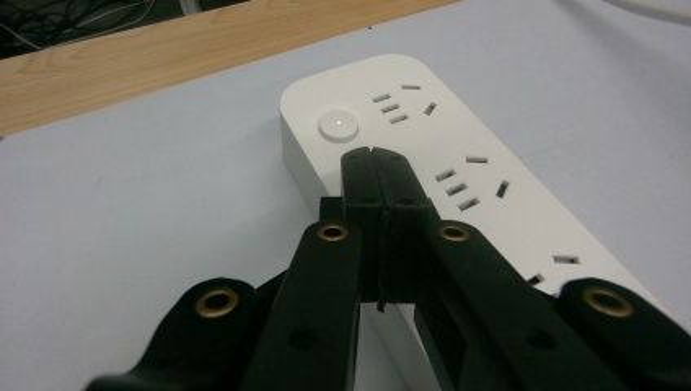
<question>i need the depth for pixel (23, 39)</question>
<answer>130.0 centimeters.</answer>
<question>What's the distance to pixel (481, 109) from the camera position?</question>
<answer>18.8 centimeters.</answer>
<question>Is pixel (664, 132) further away from the camera than pixel (160, 188)?</question>
<answer>Yes.</answer>
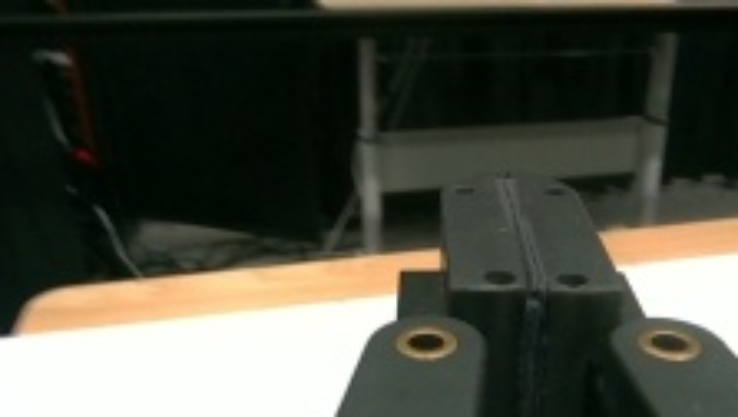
<question>i need the depth for pixel (610, 349)</question>
<answer>7.3 centimeters.</answer>
<question>What's the distance to pixel (584, 81) from the camera position?</question>
<answer>226.2 centimeters.</answer>
<question>Is pixel (289, 256) further away from the camera than pixel (339, 28)?</question>
<answer>Yes.</answer>
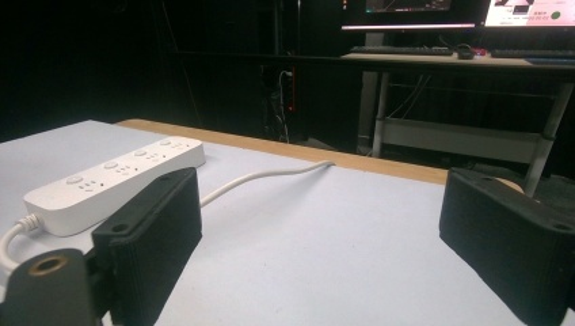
<question>i need the depth for pixel (350, 212)</question>
<answer>31.8 centimeters.</answer>
<question>What's the distance to pixel (320, 63) from the camera position?</question>
<answer>111.3 centimeters.</answer>
<question>Is pixel (109, 23) further away from the camera than pixel (22, 56)?</question>
<answer>Yes.</answer>
